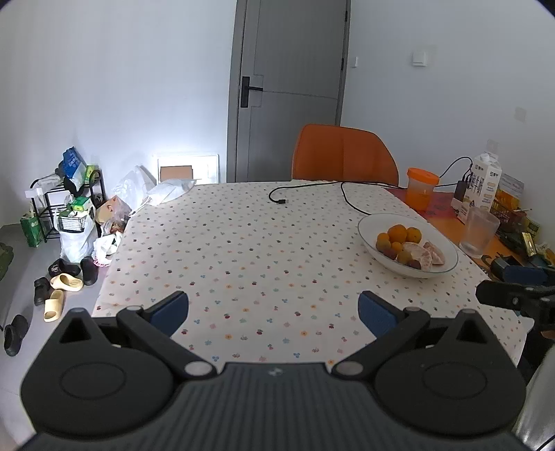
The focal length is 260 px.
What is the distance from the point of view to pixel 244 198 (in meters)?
0.63

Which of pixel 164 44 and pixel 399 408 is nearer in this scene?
pixel 399 408

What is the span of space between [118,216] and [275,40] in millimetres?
1694

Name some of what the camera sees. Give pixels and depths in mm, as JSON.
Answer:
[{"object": "white bowl", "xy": [368, 226], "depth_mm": 481}]

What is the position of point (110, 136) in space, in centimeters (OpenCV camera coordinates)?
(-120.8, -69.9, 151.4)

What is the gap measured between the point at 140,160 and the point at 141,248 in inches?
62.51

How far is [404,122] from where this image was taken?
122.5cm

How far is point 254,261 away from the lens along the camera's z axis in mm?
406

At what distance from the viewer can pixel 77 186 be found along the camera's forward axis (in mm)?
1401

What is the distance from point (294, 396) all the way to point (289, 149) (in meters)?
1.99

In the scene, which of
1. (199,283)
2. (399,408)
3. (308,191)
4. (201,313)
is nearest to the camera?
(399,408)

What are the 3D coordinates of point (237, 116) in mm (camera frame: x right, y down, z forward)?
(-272, -822, 1707)

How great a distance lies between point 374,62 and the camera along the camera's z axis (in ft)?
4.41

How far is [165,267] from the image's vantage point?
1.220ft

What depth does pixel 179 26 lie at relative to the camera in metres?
1.27

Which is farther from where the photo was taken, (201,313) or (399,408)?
(201,313)

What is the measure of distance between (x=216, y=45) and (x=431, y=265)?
5.984ft

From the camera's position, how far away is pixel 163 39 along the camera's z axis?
4.208 feet
